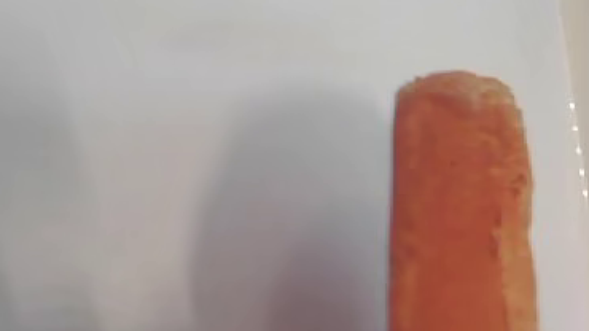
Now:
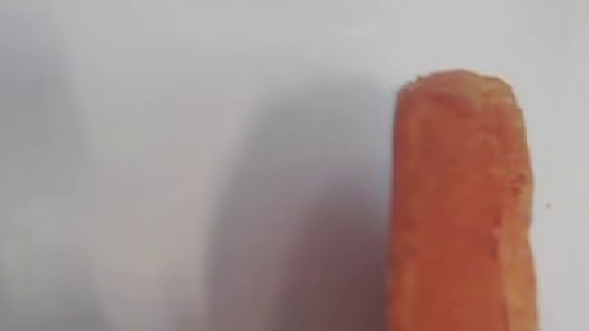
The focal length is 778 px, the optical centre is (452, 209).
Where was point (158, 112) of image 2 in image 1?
[158, 155]
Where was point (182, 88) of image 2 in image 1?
[180, 133]
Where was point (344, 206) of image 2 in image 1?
[330, 239]
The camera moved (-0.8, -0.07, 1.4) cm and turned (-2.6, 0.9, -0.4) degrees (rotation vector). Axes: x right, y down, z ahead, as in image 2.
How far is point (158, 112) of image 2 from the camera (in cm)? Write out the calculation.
Match in image 1: (158, 155)
Lens distortion: small
Without the rotation = (158, 155) rotated by (2.6, -0.9, 0.4) degrees = (143, 117)
Shift in x = 143 - 158 = -15 px
Pixels from centre = 143 - 452 = -309 px
Depth = (focal length * move right - pixels from centre * move ahead) / shift = (778 * (-0.8) - (-309) * 1.4) / (-15) = (-622.4 - (-432.6)) / (-15) = -189.8 / (-15) = 12.7 cm
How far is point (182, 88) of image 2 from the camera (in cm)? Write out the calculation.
Match in image 1: (180, 133)
Lens distortion: small
Without the rotation = (180, 133) rotated by (2.6, -0.9, 0.4) degrees = (165, 95)
Shift in x = 165 - 182 = -17 px
Pixels from centre = 165 - 452 = -287 px
Depth = (focal length * move right - pixels from centre * move ahead) / shift = (778 * (-0.8) - (-287) * 1.4) / (-17) = (-622.4 - (-401.8)) / (-17) = -220.6 / (-17) = 13.0 cm
